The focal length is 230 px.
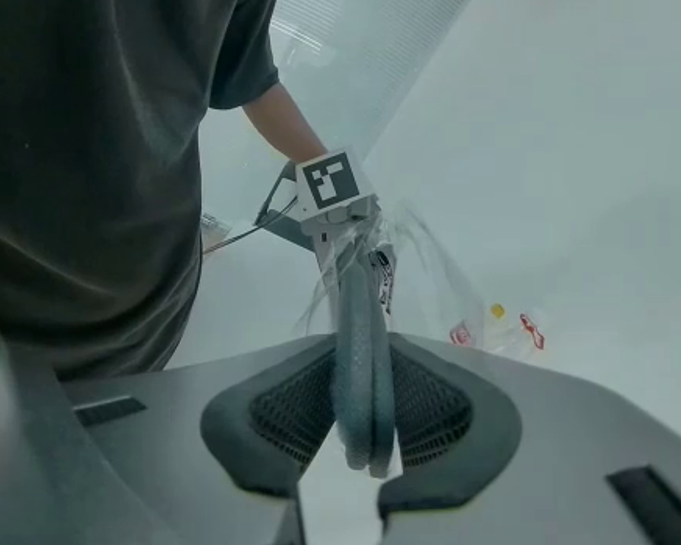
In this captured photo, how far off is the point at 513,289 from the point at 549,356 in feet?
0.510

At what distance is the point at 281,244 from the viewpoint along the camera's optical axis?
62.3cm

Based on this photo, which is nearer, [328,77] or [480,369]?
[480,369]

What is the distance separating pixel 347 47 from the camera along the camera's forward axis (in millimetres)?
829

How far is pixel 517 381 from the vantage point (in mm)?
64

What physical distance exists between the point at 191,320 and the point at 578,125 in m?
0.886

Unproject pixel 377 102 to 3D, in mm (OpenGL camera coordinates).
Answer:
(176, 871, -995)

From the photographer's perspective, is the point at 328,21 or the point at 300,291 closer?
the point at 300,291

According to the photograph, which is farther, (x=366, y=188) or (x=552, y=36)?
(x=552, y=36)

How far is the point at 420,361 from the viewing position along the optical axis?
8.4 cm

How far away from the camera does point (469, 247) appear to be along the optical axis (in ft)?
1.907

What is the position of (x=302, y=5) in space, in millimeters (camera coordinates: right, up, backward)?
(-241, 1284, -701)

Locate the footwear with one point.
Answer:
(358,353)

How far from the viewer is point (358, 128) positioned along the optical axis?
1101mm

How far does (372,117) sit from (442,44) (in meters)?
0.544

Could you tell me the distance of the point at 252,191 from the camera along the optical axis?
1.413 metres

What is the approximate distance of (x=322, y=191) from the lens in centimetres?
24.4

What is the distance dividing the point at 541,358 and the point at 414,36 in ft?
4.472
